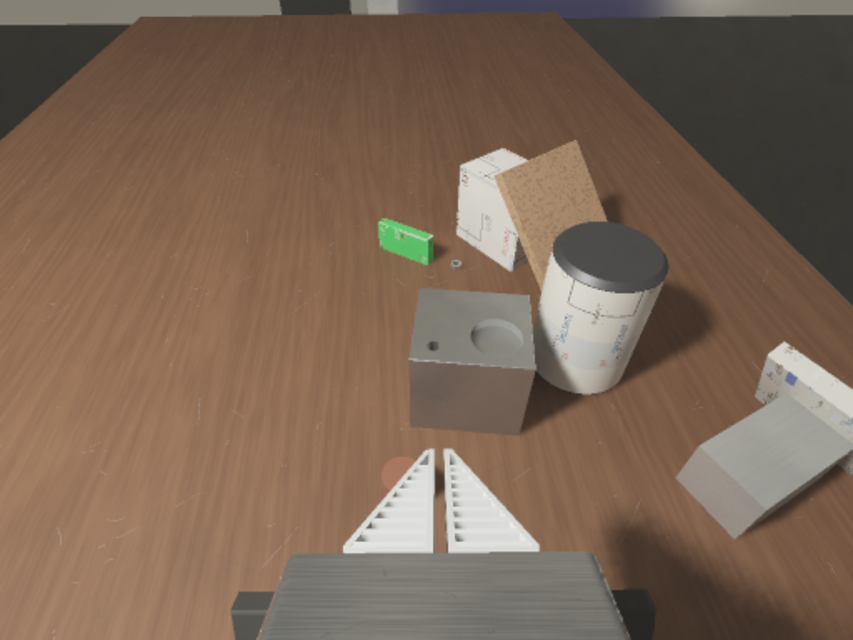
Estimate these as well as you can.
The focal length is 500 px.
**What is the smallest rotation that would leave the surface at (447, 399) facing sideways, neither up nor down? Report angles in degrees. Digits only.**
0

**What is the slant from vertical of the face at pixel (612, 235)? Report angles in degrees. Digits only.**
90

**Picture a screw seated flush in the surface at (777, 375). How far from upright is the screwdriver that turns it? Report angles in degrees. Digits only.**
63

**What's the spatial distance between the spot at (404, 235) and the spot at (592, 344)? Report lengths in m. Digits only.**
0.217

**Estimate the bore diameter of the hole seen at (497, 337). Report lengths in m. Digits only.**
0.034

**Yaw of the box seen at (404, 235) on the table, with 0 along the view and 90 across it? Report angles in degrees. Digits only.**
60

